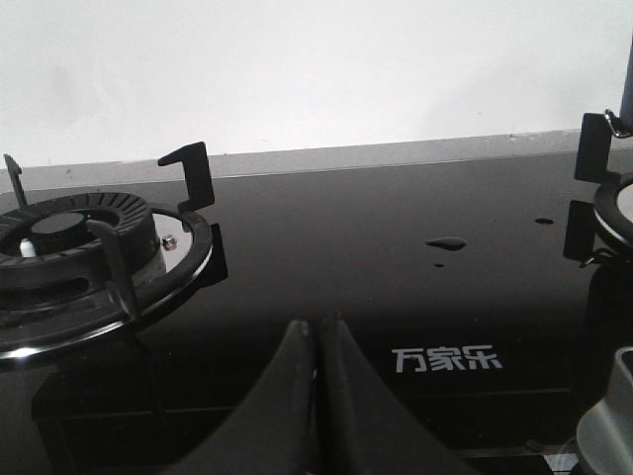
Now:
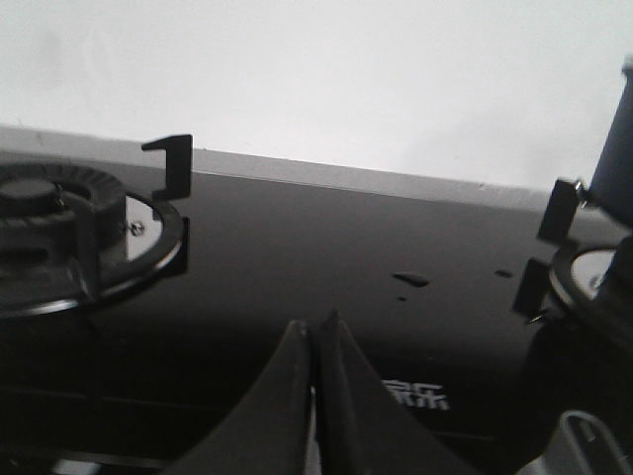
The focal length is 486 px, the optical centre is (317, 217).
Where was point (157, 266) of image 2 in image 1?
[193, 275]
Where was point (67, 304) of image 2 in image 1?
[112, 326]
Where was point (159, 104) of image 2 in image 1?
[173, 119]
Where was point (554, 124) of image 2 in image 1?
[576, 56]
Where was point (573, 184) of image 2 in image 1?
[602, 115]
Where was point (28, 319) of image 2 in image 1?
[79, 346]
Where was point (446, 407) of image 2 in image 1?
[499, 365]
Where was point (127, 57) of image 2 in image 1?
[134, 80]
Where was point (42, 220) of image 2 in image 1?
[75, 251]
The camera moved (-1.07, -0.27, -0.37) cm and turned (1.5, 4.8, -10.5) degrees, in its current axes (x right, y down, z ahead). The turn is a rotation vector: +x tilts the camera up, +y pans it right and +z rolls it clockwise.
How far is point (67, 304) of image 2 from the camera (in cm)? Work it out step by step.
Match in image 1: (112, 326)
Lens distortion: small
Without the rotation = (112, 326) rotated by (-1.5, -4.8, 10.5) degrees = (42, 299)
Disparity in x = 42 − 67 = -25 px
Pixels from centre = 42 − 317 = -275 px
Depth = (focal length × move right − pixels from centre × move ahead) / disparity = (486 × (-1.07) − (-275) × (-0.37)) / (-25) = (-520.02 − 101.75) / (-25) = -621.77 / (-25) = 24.9 cm
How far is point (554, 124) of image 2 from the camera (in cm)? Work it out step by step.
Match in image 1: (576, 56)
Lens distortion: small
Without the rotation = (576, 56) rotated by (-1.5, -4.8, 10.5) degrees = (547, 120)
Disparity in x = 547 − 554 = -7 px, too small to triangulate
Estimated depth ≈ 54.0 cm
